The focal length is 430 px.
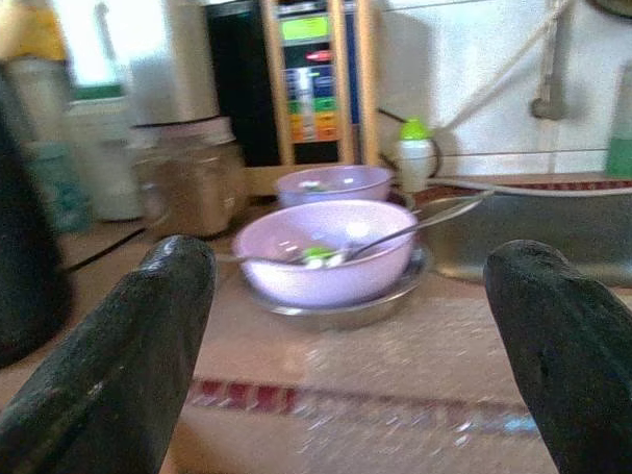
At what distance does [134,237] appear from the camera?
575 millimetres

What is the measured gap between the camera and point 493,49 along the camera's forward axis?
655mm

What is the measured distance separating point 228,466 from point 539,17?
0.717m

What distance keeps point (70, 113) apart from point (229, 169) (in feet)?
0.860

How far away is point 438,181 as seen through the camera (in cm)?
67.6

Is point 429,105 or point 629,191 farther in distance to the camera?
point 429,105

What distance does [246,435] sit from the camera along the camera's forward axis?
0.281m

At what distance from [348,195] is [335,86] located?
187 millimetres

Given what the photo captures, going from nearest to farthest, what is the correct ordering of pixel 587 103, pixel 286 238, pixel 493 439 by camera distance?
pixel 493 439, pixel 286 238, pixel 587 103

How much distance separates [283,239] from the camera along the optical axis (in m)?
0.400

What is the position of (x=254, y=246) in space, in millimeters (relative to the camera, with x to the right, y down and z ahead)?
(-53, 8, 364)

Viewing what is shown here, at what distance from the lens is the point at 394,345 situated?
0.302 m

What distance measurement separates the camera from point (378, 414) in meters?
0.252

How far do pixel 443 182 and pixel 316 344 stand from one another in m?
0.448

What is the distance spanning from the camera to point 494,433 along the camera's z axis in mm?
235

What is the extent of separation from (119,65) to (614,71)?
2.296 ft

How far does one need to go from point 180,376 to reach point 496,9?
0.733 metres

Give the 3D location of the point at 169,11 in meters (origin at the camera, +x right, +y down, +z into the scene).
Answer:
(-0.156, -0.240, 0.450)

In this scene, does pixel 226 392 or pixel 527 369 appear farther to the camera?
pixel 226 392

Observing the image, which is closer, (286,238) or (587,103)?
(286,238)

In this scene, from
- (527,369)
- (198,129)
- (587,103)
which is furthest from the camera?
(587,103)

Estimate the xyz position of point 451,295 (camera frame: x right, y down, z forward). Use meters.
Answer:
(0.115, 0.050, 0.356)

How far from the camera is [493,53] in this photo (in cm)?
65.7
